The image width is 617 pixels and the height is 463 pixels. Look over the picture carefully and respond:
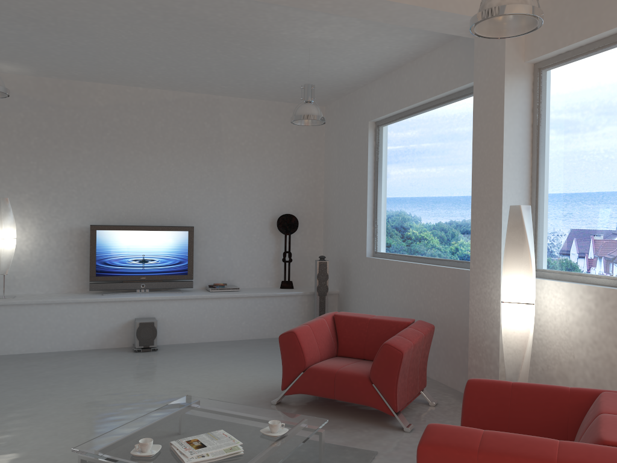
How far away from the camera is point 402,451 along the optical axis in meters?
3.82

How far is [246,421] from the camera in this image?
11.7ft

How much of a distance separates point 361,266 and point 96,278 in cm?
354

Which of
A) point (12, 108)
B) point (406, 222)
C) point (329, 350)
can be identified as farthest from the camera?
point (12, 108)

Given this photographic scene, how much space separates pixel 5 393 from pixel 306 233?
4.66m

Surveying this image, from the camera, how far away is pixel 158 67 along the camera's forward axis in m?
6.50

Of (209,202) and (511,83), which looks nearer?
(511,83)

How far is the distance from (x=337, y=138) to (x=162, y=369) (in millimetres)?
4175

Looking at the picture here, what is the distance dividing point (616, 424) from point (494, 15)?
206cm

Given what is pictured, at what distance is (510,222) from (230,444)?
2543mm

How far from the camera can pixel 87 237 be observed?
23.8ft

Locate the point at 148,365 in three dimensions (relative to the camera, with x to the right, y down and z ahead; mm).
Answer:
(-1801, 1509, 6014)

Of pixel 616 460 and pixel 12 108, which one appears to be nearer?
pixel 616 460

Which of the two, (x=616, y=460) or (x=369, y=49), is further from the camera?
(x=369, y=49)

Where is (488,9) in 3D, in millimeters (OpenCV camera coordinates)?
(945, -1163, 2798)

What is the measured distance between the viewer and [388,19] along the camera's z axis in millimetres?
4381

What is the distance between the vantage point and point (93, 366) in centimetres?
593

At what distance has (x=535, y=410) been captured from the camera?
301 cm

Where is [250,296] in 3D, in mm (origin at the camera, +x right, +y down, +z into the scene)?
(-800, 901, 7430)

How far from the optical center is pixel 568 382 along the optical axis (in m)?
4.03

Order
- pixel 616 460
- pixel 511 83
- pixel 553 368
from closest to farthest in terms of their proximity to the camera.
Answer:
pixel 616 460, pixel 553 368, pixel 511 83

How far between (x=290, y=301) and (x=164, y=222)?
2136 mm

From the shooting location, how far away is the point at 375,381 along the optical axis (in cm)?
428
